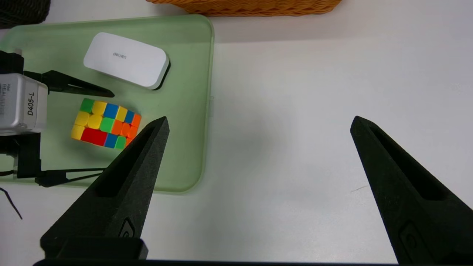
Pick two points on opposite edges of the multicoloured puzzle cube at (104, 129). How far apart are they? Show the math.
Real size ≈ 5.4 cm
Endpoints: (100, 145), (111, 104)
Apparent size = √((111 − 100)² + (145 − 104)²) = 42 px
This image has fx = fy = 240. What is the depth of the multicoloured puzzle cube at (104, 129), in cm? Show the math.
Distance from the camera = focal length × real size / apparent size = 240 × 5.4 / 42 = 30.9 cm
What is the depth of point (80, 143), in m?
0.364
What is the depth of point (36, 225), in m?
0.350
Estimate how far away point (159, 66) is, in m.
0.340
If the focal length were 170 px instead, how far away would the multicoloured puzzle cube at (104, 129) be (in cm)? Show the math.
Distance from the camera = focal length × real size / apparent size = 170 × 5.4 / 42 = 21.9 cm
